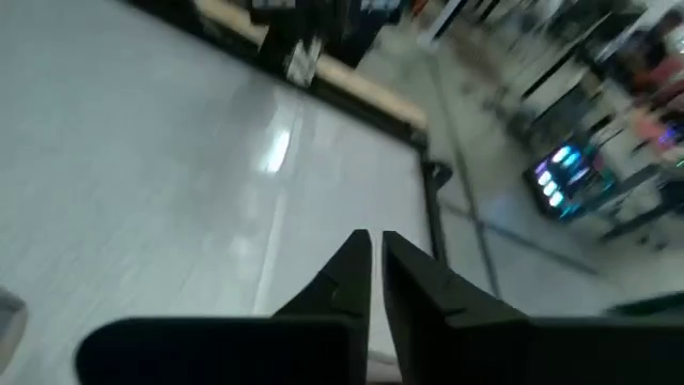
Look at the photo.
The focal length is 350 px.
Question: Need depth of the spot at pixel (464,296) from the camera.
(A) 0.07 m (B) 0.04 m
Answer: A

Question: Need depth of the spot at pixel (544,348) from the camera.
(A) 0.03 m (B) 0.02 m
Answer: A

Question: Need depth of the spot at pixel (607,283) from the camera.
(A) 4.11 m (B) 2.71 m (C) 6.23 m (D) 9.44 m
Answer: B

Question: Need depth of the spot at pixel (581,106) from the camera.
(A) 3.32 m (B) 6.63 m (C) 13.22 m (D) 26.40 m
Answer: A

Question: Need depth of the spot at pixel (586,249) from the camera.
(A) 10.60 m (B) 2.89 m (C) 5.54 m
Answer: B

Question: Need depth of the spot at pixel (92,320) from the camera.
(A) 0.14 m (B) 0.07 m (C) 0.03 m (D) 0.30 m
Answer: D

